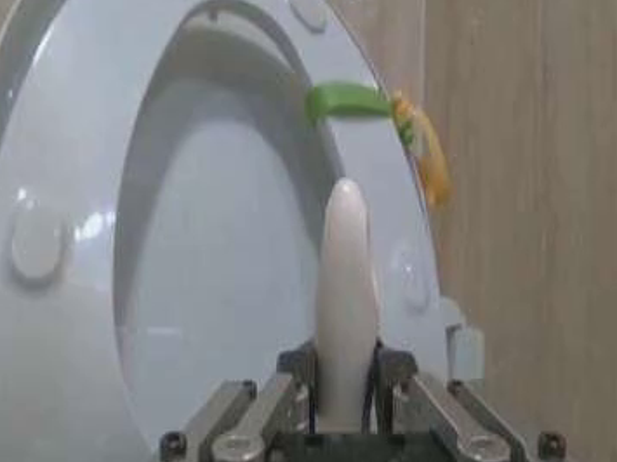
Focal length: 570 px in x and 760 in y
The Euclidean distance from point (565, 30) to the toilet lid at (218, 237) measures 559 millimeters.
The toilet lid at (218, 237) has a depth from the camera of 506 millimeters.
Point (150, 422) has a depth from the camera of 449 millimeters.
